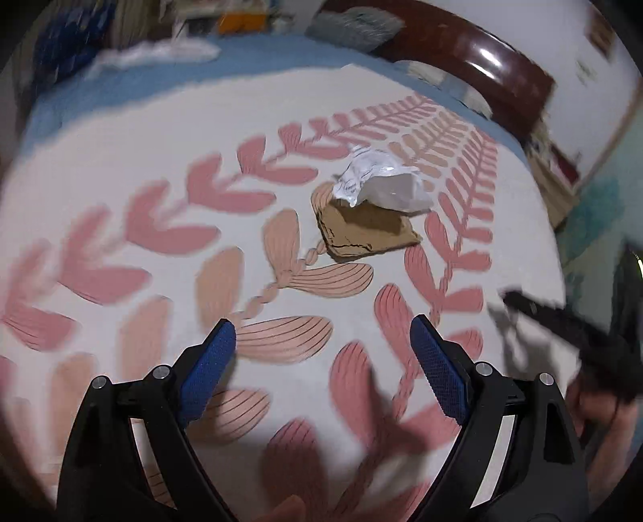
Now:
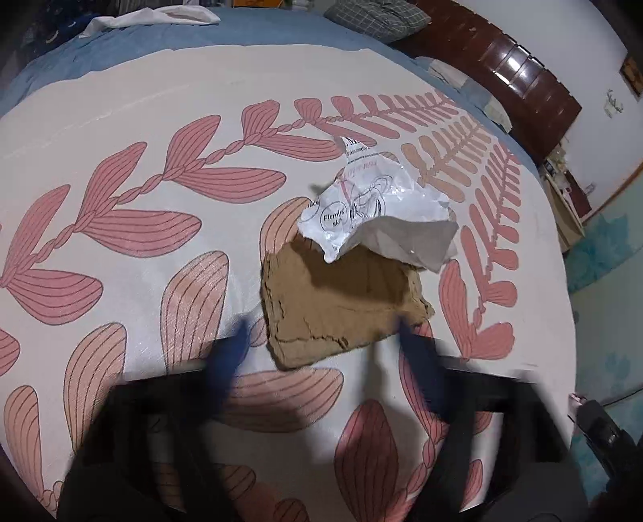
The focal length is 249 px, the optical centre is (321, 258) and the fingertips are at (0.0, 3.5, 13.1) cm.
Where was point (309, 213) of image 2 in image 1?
[337, 187]
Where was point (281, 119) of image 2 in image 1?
[305, 135]
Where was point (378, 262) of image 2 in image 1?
[381, 211]
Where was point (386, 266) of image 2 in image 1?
[386, 214]
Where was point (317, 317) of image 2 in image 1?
[352, 236]
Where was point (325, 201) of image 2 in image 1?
[344, 179]
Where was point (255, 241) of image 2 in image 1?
[309, 203]
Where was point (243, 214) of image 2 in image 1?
[298, 191]
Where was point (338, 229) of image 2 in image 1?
[355, 193]
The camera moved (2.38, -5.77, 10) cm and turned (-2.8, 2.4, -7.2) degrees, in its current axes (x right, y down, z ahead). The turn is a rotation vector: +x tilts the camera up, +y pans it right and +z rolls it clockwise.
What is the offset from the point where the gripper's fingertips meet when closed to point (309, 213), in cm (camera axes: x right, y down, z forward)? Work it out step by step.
Same point in image 1: (337, 187)
Lens distortion: too large to triangulate
Depth ≈ 15.4 cm
Right of the camera = (x - centre x) * depth / focal length = (309 - 321) * 15.4 / 249 = -0.7 cm
Down from the camera = (y - centre y) * depth / focal length = (213 - 258) * 15.4 / 249 = -2.8 cm
From the fingertips = (right, down, depth) - fingertips = (-0.7, -2.8, 15.4) - (0.0, 3.5, 13.1) = (-0.7, -6.3, 2.3) cm
Is that point where the fingertips would close? no
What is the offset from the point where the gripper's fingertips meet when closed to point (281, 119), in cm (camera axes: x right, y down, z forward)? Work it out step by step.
Same point in image 1: (305, 135)
Lens distortion: too large to triangulate
Depth ≈ 21.3 cm
Right of the camera ≈ -3.9 cm
Down from the camera ≈ -13.5 cm
From the fingertips = (right, down, depth) - fingertips = (-3.9, -13.5, 21.3) - (0.0, 3.5, 13.1) = (-3.9, -17.0, 8.2) cm
Is that point where the fingertips would close? no
